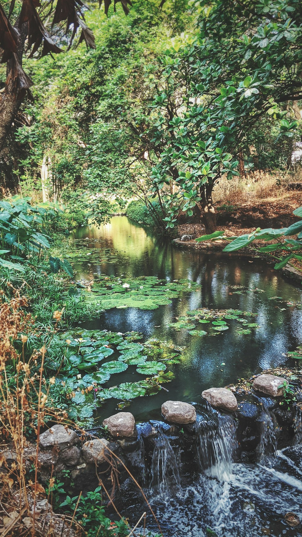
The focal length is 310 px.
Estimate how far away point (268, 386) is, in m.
3.045
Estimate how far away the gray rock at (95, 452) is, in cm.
231.6
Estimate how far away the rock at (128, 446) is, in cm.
248.2
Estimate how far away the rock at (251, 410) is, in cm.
286.1
